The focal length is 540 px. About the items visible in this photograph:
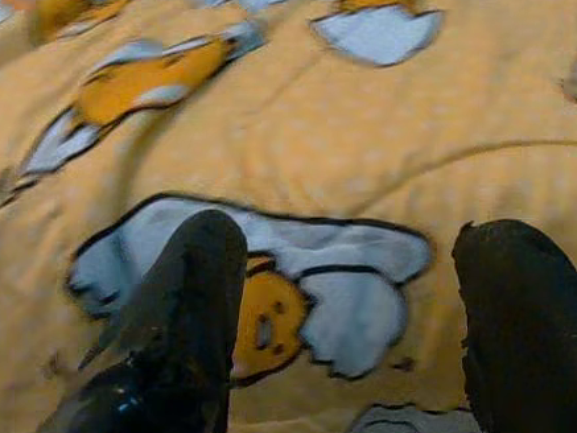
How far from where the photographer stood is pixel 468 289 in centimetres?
9.7

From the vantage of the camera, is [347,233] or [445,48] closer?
[347,233]

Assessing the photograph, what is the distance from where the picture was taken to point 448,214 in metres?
0.379

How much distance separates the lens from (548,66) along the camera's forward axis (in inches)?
17.43

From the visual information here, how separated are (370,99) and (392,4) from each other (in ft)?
0.568

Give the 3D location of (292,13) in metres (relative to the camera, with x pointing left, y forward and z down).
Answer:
(-0.004, 0.545, -0.212)

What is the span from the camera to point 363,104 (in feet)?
1.419

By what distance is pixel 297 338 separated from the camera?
0.404 meters

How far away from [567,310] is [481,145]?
34.9 centimetres

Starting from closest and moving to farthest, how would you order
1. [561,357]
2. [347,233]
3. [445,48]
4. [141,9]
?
[561,357], [347,233], [445,48], [141,9]

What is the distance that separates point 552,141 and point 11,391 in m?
0.454

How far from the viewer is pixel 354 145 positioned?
0.404 meters

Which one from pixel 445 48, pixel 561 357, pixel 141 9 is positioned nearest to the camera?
pixel 561 357

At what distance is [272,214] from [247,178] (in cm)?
3.4

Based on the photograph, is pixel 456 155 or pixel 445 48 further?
pixel 445 48

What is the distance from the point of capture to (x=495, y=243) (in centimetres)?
8.9

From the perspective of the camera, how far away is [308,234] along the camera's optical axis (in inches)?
15.39

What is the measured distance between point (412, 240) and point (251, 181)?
127 millimetres

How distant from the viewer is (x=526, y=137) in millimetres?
395

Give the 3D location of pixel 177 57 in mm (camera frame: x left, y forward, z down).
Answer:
(101, 480, -145)

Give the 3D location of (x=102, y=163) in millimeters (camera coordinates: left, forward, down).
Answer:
(141, 406, -41)

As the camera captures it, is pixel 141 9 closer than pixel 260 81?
No

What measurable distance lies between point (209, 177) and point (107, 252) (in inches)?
3.64
